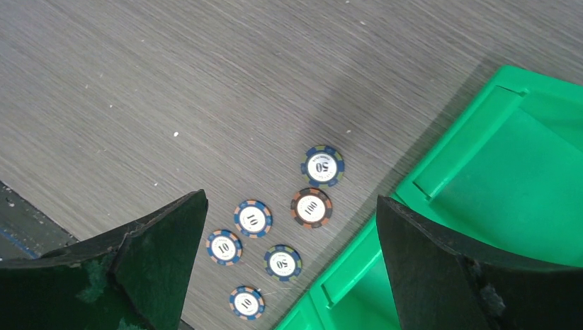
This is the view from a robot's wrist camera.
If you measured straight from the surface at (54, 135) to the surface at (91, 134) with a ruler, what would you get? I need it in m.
0.050 m

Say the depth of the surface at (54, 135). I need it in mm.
351 mm

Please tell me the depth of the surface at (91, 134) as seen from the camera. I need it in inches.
13.4 in

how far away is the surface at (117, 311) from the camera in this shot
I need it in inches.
3.1 in

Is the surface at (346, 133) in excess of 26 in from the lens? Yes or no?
No

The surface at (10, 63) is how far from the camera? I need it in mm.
346 mm

